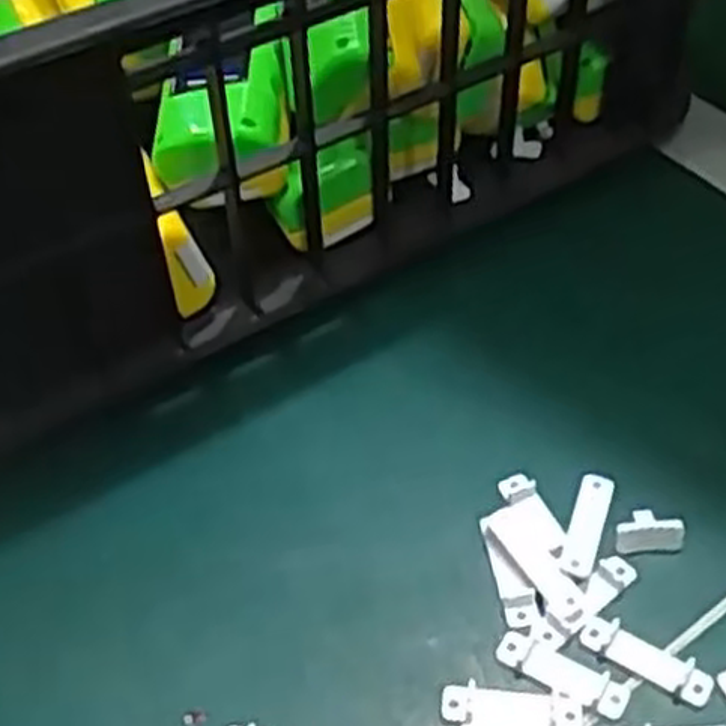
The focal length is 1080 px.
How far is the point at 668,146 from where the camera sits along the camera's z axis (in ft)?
1.475

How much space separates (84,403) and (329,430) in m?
0.081

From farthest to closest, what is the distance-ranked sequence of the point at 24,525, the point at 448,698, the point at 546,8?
the point at 546,8 → the point at 24,525 → the point at 448,698

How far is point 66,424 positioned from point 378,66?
6.09 inches

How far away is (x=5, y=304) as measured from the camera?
0.324 m

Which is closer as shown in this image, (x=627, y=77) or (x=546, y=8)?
(x=546, y=8)

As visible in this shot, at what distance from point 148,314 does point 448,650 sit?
0.145 meters

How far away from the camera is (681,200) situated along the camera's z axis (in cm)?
42.7

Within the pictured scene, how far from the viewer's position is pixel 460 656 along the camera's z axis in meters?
0.301

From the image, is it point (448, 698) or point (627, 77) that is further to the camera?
point (627, 77)

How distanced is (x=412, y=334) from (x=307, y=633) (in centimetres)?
12.2

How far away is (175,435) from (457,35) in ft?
0.543

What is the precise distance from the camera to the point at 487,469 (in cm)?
34.5

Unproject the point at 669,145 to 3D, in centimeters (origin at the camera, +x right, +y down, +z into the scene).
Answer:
(13.0, -9.2, 45.0)

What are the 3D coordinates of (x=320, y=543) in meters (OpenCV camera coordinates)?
(-0.012, 0.054, 0.330)

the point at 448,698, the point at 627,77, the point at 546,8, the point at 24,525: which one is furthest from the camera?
the point at 627,77

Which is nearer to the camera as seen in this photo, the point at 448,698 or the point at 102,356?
the point at 448,698

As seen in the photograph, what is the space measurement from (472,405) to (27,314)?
0.145 m

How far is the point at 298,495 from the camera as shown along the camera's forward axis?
1.114 ft

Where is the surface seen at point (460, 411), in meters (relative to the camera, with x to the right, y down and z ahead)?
(0.033, 0.016, 0.363)

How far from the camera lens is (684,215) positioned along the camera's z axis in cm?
42.1

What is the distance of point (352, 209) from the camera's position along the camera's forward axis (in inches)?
15.50

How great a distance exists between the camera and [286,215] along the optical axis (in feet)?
1.251
